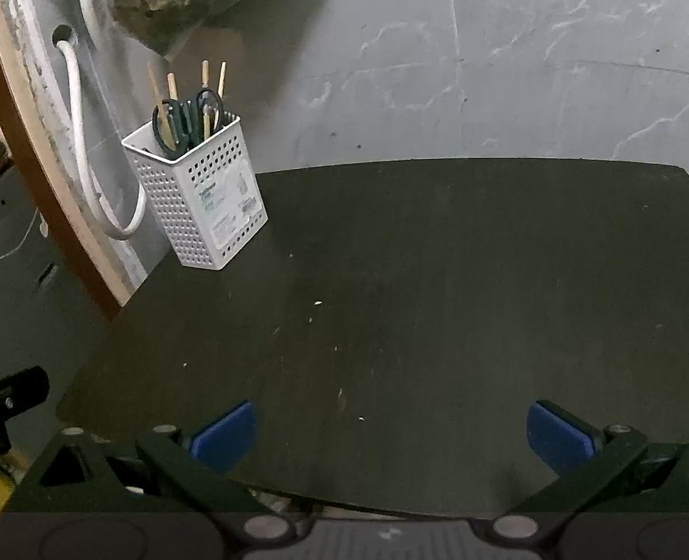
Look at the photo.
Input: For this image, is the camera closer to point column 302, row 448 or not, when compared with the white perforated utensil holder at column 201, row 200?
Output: Yes.
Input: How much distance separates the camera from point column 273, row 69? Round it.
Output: Looks like 57 centimetres.
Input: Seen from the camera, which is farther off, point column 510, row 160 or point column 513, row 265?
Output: Point column 510, row 160 is further.
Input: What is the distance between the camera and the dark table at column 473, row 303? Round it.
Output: It's 36 centimetres away.
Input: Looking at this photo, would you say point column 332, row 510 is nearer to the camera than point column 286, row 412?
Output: Yes.
